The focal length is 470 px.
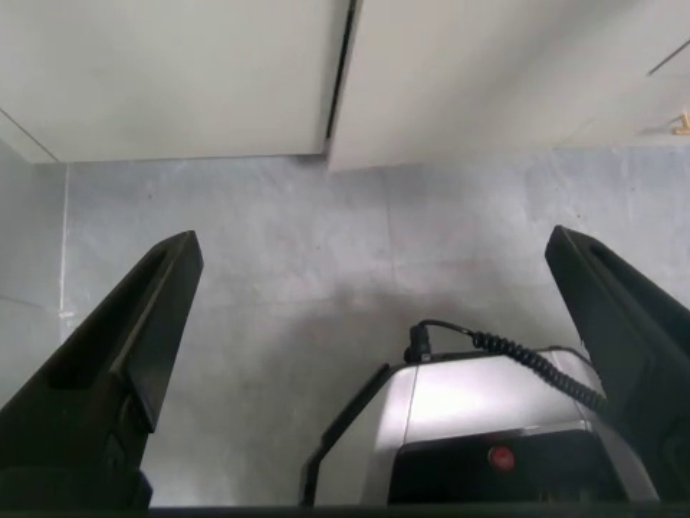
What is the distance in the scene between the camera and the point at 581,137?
28.46 inches

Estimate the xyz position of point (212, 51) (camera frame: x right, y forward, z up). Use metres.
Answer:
(-0.127, 0.451, 0.198)

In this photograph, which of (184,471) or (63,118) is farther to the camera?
(184,471)

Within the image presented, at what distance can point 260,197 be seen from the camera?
0.799m

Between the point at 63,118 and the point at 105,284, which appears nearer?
the point at 63,118

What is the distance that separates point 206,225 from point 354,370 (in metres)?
0.342

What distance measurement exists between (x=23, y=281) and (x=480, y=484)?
0.652m

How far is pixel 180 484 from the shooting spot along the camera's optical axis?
71.1cm

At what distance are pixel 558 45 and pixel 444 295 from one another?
43.6 centimetres

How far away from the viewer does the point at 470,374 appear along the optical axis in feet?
1.895

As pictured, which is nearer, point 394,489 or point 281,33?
point 281,33

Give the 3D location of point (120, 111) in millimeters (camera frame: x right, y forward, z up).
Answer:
(-255, 533, 167)

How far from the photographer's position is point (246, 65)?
0.477m

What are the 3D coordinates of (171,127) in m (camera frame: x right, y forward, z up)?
(-0.211, 0.575, 0.160)

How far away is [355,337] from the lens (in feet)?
2.578

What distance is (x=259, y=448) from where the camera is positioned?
73.1cm

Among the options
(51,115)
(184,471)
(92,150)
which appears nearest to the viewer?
(51,115)

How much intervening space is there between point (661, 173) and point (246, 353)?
0.834 meters

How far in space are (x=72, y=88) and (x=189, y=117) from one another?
122 mm

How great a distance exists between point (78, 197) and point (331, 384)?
0.503 m

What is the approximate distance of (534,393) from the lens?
1.929 ft

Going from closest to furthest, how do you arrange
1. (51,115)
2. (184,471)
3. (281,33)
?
1. (281,33)
2. (51,115)
3. (184,471)

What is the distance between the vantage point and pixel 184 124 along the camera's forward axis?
57.5 centimetres
